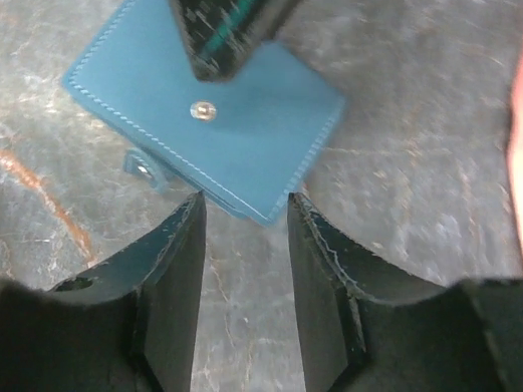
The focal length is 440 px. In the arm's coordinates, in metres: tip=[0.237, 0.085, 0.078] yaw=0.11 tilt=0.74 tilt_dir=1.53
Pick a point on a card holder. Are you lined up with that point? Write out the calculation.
Card holder: pixel (233, 135)
Going straight down, the gripper lands at: (236, 180)
Gap right in the image ≈ -0.001 m
Gap up in the image ≈ 0.018 m
Image right, in the arm's axes = (cos(yaw), sin(yaw)) = (cos(0.11), sin(0.11)) = (0.994, 0.110)
Image up, in the arm's axes = (-sin(yaw), cos(yaw)) = (-0.110, 0.994)
Move = gap right · image right + gap up · image up = -0.001 · (0.994, 0.110) + 0.018 · (-0.110, 0.994) = (-0.003, 0.018) m
Goal = tip + move = (0.237, 0.085) + (-0.003, 0.018) = (0.234, 0.103) m
Length of the move = √((-0.003)² + 0.018²) = 0.018 m
Lined up (within 0.02 m)? 0.018 < 0.02, so yes
